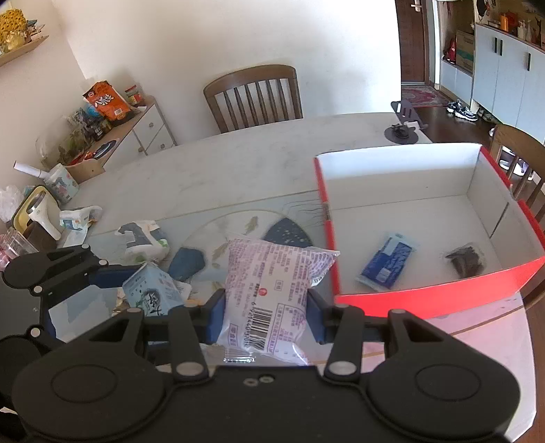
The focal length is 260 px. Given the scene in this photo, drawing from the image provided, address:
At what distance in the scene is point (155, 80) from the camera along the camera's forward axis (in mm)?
1100

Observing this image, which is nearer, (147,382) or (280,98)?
(147,382)

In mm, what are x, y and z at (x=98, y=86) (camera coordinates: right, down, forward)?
(-777, -627, 863)

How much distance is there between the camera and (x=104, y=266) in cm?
17.2

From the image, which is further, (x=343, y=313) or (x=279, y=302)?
(x=279, y=302)

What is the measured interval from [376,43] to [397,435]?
1.396 m

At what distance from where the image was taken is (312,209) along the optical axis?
43.3cm

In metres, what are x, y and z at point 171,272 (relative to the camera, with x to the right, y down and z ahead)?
(-0.169, 0.085, 0.407)

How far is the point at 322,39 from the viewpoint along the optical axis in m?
0.988

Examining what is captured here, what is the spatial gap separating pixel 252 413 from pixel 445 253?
376 millimetres

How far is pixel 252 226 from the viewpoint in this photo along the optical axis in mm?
437

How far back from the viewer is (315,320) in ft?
0.364

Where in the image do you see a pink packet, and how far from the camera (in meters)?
(269, 291), 0.132 meters

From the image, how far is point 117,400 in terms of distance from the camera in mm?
37

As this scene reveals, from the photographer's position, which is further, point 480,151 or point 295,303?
point 480,151

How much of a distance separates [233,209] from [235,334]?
36.2 centimetres

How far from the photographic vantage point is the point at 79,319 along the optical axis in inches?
14.91

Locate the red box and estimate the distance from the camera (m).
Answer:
(429, 298), 0.210 m

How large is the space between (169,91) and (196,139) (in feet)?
1.080
